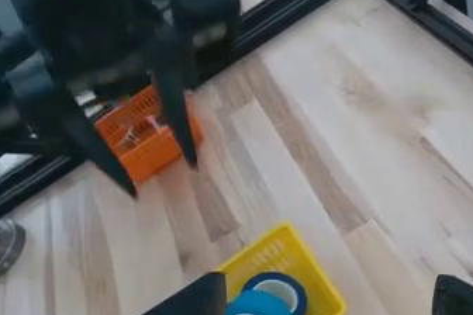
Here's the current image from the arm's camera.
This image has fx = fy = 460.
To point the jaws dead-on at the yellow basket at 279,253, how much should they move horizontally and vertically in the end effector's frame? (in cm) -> left by 1.9 centimeters, then down by 13.6 centimeters
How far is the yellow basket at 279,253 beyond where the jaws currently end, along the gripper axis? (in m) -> 0.307 meters
